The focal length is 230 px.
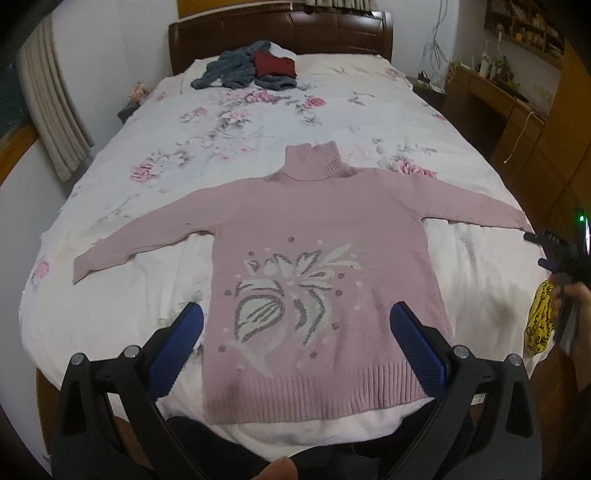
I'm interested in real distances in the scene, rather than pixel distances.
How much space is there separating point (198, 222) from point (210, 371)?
0.309m

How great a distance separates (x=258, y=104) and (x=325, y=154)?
477 mm

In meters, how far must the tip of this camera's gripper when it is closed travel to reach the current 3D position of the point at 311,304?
0.232

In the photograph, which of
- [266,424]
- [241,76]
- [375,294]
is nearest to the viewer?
[266,424]

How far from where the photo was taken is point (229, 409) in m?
0.257

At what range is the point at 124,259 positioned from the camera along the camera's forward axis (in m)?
0.391

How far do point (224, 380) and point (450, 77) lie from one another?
257.8cm

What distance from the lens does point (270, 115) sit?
2.525ft

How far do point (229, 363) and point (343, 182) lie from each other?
454 mm

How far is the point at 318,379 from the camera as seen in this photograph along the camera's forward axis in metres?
0.287

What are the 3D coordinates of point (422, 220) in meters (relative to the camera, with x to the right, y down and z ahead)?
(0.274, -0.048, 0.441)

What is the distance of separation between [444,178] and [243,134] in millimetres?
646

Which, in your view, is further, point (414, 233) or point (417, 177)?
point (417, 177)

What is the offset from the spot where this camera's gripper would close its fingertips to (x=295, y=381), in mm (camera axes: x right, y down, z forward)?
(-2, 168, 156)

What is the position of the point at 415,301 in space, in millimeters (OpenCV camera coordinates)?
(201, 100, 338)

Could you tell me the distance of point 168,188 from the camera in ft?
1.741

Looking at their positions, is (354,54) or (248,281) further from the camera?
(354,54)

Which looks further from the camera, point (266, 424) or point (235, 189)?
point (235, 189)

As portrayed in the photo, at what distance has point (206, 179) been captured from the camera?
0.555 metres

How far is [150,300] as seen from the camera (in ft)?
1.126

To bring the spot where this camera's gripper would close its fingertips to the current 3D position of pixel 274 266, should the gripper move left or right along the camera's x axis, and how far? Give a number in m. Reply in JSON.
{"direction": "left", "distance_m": 0.040}

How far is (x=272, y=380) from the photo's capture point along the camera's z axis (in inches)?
11.28

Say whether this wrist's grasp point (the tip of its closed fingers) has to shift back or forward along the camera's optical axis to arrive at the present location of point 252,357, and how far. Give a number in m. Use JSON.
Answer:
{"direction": "forward", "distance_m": 0.173}

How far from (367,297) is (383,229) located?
15.1 cm

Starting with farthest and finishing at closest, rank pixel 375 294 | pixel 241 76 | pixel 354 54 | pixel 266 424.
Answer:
pixel 354 54 > pixel 241 76 > pixel 375 294 > pixel 266 424

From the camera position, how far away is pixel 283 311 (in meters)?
0.348

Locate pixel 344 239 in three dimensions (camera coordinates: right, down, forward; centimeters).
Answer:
(9.0, -0.5, 42.3)
